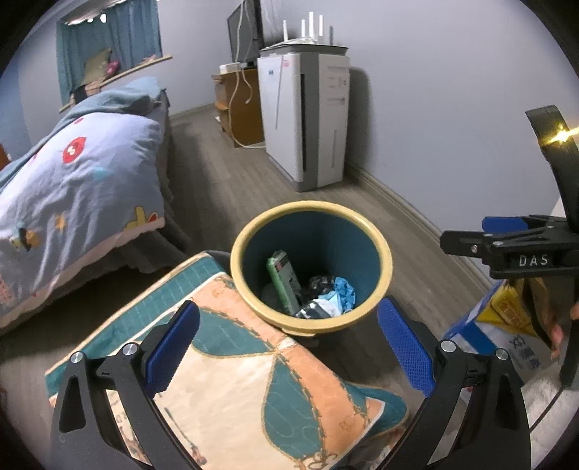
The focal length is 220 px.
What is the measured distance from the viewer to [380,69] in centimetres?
56.2

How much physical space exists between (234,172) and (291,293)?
83.4cm

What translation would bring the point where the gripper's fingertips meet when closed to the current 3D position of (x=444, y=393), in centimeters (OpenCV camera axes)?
(4.6, 1.1, -8.9)

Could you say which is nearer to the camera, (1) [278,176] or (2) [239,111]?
(1) [278,176]

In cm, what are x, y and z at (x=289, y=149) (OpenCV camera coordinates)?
(0.0, -35.7, 84.1)

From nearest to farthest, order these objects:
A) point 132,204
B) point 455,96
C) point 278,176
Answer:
point 132,204 < point 455,96 < point 278,176

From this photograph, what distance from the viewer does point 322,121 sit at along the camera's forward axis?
0.739 meters

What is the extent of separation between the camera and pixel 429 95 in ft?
1.510

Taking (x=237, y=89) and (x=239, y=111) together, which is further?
(x=239, y=111)

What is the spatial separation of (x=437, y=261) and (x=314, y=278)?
46.0 cm

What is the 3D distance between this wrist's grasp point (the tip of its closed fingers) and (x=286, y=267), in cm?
33.2

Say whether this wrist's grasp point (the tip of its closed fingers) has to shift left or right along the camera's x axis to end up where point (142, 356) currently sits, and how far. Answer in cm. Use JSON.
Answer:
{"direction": "left", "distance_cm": 5.5}

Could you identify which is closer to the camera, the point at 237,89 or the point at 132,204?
the point at 132,204

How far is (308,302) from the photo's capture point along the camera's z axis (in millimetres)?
431

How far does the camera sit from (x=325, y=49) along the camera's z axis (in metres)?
0.547

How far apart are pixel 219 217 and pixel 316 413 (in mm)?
762

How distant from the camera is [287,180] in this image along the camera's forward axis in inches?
39.22

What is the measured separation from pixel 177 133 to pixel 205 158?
36.64 inches

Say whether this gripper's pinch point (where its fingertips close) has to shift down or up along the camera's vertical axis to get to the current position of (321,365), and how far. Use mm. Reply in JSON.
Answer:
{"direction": "down", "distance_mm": 132}

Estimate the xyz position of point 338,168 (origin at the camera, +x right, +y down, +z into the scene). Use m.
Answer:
(0.212, -0.307, 0.925)

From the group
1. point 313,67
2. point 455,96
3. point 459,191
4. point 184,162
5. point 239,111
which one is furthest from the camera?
point 184,162

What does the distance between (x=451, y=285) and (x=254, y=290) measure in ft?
2.011

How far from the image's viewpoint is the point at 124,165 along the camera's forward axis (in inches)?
12.51

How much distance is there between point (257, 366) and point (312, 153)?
0.765 metres

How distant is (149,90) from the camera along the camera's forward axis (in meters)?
0.739

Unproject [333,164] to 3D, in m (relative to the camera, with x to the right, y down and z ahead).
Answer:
(0.188, -0.318, 0.900)

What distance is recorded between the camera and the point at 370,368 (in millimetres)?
439
